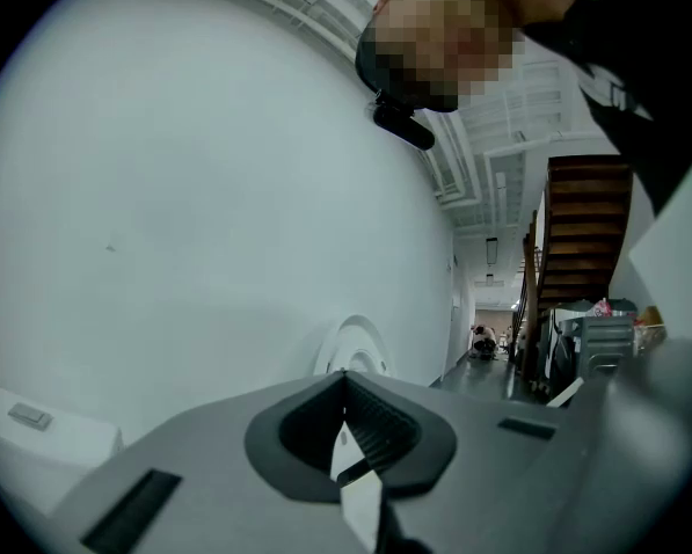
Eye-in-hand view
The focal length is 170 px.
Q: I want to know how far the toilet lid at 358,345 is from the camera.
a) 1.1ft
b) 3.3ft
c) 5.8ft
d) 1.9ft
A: d
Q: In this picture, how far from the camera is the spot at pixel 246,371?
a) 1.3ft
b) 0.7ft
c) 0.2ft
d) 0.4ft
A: a
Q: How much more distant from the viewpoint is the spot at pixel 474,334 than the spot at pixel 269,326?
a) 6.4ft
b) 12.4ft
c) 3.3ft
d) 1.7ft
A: b
